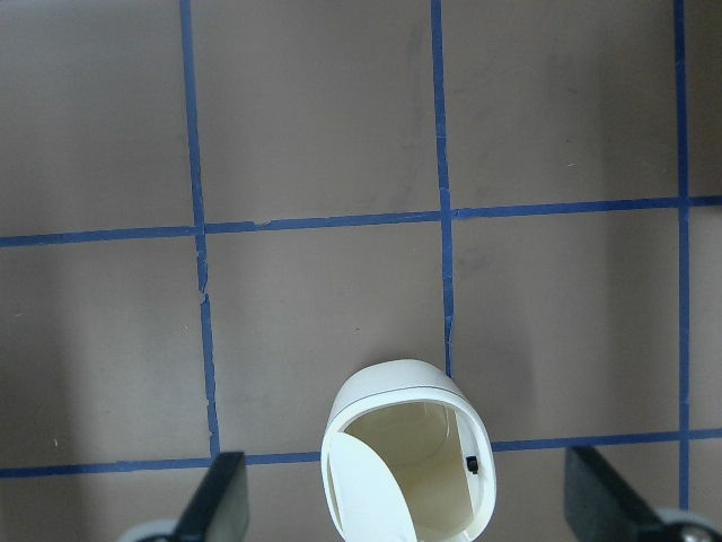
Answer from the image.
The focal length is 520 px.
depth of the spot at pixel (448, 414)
Around 521 millimetres.

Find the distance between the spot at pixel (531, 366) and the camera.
Around 529 millimetres.

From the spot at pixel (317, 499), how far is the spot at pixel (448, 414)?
Around 162 millimetres.

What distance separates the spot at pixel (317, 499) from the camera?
Around 538 millimetres.

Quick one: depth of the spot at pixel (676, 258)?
Around 520 millimetres.

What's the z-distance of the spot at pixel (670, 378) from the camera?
Around 530 millimetres.

